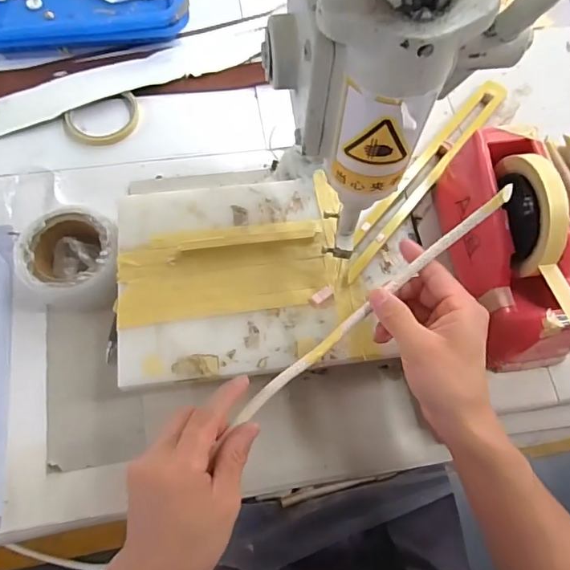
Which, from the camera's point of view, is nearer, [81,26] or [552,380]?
[552,380]

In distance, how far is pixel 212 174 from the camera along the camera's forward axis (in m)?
0.58

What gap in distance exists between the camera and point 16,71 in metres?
0.62

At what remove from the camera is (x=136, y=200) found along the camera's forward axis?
489 millimetres

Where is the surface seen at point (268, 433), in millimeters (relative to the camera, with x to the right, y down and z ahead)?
(-16, 142, 453)

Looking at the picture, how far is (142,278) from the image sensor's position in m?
0.45

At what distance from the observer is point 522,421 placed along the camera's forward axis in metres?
0.48

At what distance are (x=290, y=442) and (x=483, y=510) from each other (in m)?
0.17

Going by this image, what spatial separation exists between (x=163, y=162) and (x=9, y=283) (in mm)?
219

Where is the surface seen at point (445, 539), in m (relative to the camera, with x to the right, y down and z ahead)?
(0.199, 0.315, 0.583)

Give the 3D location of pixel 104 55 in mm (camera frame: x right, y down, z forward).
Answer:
(-235, -298, 631)

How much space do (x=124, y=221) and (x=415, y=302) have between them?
0.966 ft

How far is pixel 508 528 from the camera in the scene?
1.149 feet

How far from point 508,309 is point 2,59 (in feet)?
2.19

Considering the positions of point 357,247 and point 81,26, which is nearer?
point 357,247

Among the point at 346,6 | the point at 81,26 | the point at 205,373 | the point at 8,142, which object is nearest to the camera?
the point at 346,6

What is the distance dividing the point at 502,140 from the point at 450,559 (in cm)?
48.8

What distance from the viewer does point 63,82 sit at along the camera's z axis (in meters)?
0.60

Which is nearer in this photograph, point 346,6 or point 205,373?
point 346,6

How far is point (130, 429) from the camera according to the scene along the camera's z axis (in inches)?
17.97

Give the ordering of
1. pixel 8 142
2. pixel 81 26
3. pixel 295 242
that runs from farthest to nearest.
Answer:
1. pixel 81 26
2. pixel 8 142
3. pixel 295 242

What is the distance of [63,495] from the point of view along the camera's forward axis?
43.7 centimetres

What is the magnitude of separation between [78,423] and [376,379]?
0.973 ft
